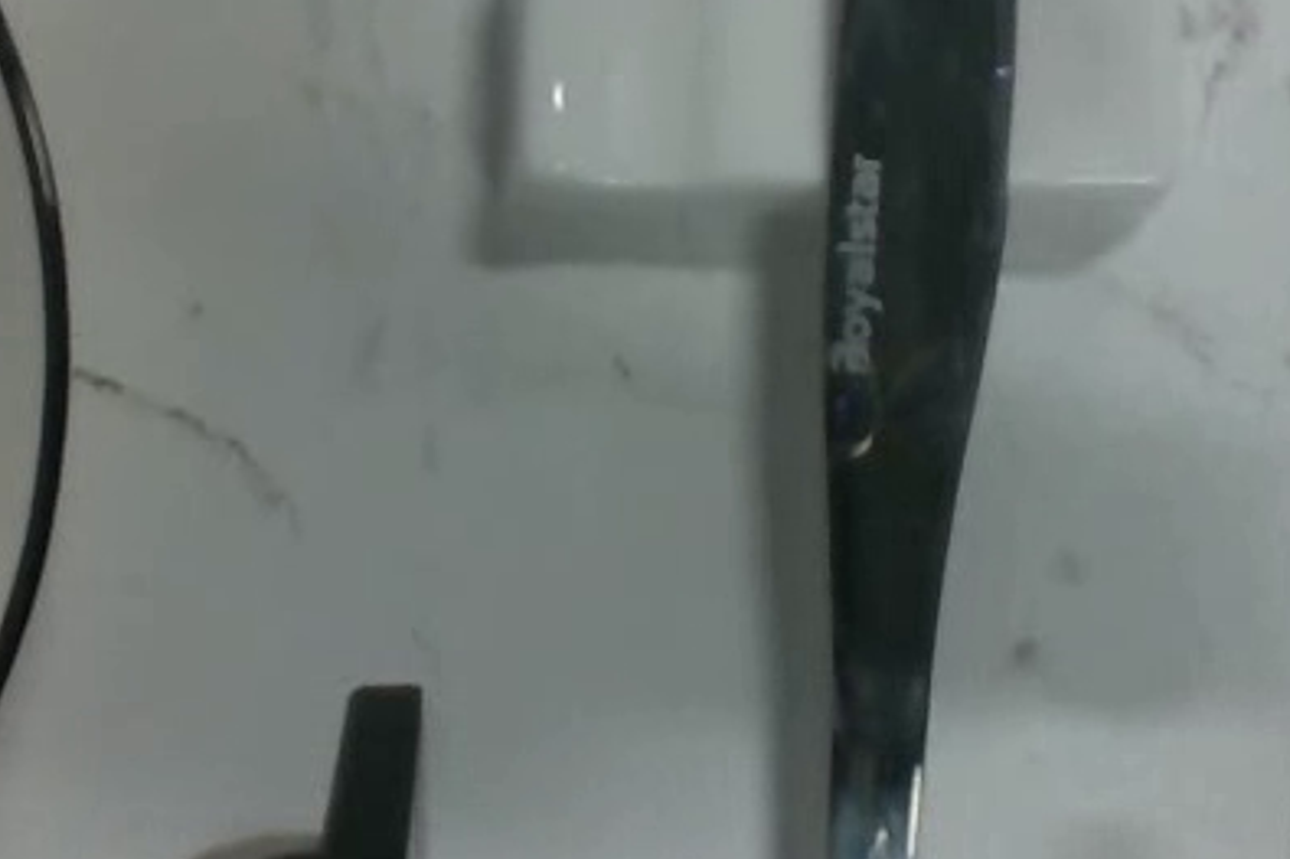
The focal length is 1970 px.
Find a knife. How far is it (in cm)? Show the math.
Location: (922, 96)
Endpoints: (823, 330), (983, 338)
Size in pixels = sqrt((983 - 823)^2 + (338 - 330)^2) = 160 px
Physical size: about 1.7 cm
Distance = focal length * physical size / size in pixels = 1970 * 1.7 / 160 = 20.9 cm
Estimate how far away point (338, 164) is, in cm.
23.7
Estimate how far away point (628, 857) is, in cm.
23.0
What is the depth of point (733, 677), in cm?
23.1
